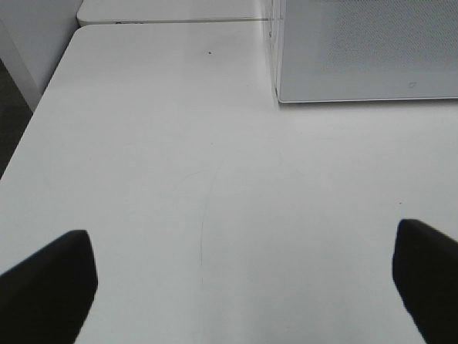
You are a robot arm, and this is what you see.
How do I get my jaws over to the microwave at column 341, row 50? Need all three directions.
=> right: 12.4 centimeters, up: 4.1 centimeters, forward: 38.5 centimeters
